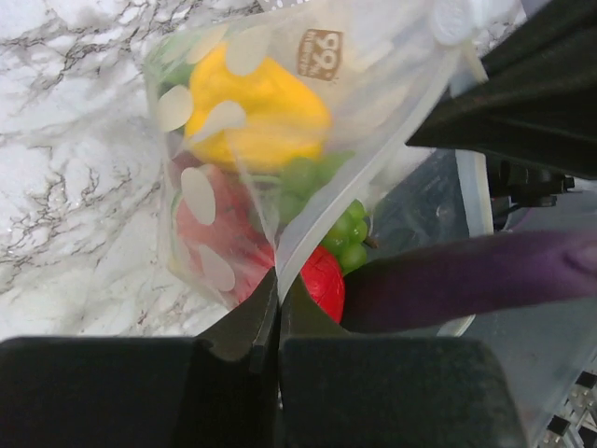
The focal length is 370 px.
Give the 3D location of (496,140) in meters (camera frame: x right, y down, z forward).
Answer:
(0.081, -0.037, 0.151)

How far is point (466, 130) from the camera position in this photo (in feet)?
0.485

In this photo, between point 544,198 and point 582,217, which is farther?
point 582,217

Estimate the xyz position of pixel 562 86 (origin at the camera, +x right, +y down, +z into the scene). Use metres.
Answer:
(0.079, -0.043, 0.109)

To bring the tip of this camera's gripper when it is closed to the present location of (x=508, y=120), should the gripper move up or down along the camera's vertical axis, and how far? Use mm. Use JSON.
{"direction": "up", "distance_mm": 59}

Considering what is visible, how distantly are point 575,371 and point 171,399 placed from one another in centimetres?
88.1

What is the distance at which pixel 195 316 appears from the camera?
15.04 inches

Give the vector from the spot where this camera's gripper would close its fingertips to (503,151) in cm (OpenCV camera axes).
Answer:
(9.1, -5.1, 0.2)

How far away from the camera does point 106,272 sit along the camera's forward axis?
0.345m

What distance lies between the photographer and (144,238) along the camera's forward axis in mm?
359

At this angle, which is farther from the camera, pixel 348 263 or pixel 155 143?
pixel 155 143

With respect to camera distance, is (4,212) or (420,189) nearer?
(4,212)

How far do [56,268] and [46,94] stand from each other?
155mm

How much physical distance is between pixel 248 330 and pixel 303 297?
0.093ft

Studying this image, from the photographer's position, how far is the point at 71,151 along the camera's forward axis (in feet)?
1.085

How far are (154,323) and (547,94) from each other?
363mm

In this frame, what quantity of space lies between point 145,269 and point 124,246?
0.029 m

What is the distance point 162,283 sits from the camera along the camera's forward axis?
36.7 centimetres

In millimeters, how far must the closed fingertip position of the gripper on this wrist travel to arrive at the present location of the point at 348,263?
89

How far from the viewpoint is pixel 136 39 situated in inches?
13.87

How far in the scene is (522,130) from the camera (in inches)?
5.73

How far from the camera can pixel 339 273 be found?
21.4 cm

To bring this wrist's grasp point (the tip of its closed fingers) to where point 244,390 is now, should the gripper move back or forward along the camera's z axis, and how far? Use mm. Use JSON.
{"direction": "back", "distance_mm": 99}

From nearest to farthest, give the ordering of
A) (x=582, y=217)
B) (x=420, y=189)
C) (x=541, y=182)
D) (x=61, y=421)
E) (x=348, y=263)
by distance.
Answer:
(x=61, y=421) → (x=348, y=263) → (x=541, y=182) → (x=420, y=189) → (x=582, y=217)

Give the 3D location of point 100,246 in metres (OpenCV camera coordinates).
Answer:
(-0.190, 0.017, 0.342)

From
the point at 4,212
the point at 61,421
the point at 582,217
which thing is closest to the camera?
the point at 61,421
